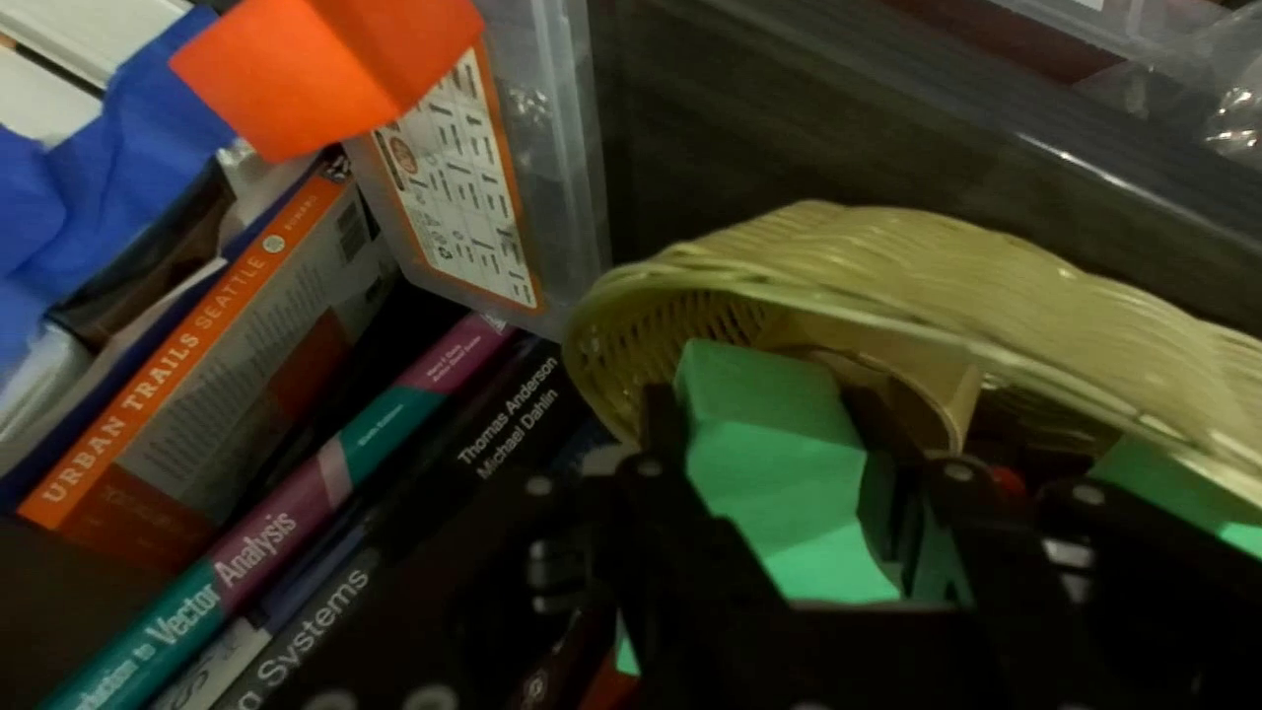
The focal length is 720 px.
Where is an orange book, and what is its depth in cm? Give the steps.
Pixel: (142, 486)
Endpoints: (92, 547), (367, 232)
Apparent size = sqrt((367 - 92)^2 + (547 - 232)^2) = 418 px
True size ≈ 16.0 cm
Depth = focal length * true size / apparent size = 720 * 16.0 / 418 = 27.6 cm
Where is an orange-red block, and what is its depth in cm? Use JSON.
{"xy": [309, 70], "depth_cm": 16.7}
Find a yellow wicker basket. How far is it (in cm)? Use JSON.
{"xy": [1080, 343], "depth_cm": 15.0}
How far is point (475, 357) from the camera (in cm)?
32.2
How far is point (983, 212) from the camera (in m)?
0.188
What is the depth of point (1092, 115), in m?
0.175
